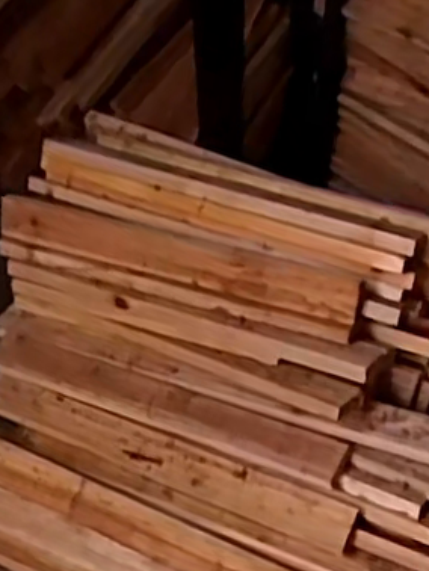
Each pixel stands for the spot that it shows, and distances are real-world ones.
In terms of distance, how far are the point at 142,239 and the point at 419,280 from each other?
34.4cm

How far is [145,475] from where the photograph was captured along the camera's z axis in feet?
3.563

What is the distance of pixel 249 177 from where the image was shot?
1154 mm

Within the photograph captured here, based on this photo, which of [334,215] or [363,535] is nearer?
[363,535]

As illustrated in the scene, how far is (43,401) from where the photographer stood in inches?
46.25

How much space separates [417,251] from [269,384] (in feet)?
0.749

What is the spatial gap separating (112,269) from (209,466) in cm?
28.1

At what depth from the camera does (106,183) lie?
1.185m

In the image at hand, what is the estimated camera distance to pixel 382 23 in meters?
1.994

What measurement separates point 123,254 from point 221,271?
13.9cm

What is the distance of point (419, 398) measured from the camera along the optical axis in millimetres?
1116

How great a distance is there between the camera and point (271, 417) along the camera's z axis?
1.073 meters

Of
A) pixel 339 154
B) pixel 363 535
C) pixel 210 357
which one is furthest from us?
pixel 339 154

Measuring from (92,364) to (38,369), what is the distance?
72 mm

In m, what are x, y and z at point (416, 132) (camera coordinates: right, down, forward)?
(0.445, -0.335, 2.044)

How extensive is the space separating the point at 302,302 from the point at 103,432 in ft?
0.989

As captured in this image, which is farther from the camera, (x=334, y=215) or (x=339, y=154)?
(x=339, y=154)

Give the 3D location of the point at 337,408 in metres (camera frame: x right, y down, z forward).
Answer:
(0.133, 0.133, 0.978)

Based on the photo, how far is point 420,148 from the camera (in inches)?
80.89

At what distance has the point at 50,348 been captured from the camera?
1.224 metres

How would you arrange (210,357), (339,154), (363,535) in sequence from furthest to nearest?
(339,154), (210,357), (363,535)

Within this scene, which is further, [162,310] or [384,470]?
[162,310]

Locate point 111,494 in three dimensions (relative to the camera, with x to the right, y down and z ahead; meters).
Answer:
(-0.122, 0.247, 1.062)
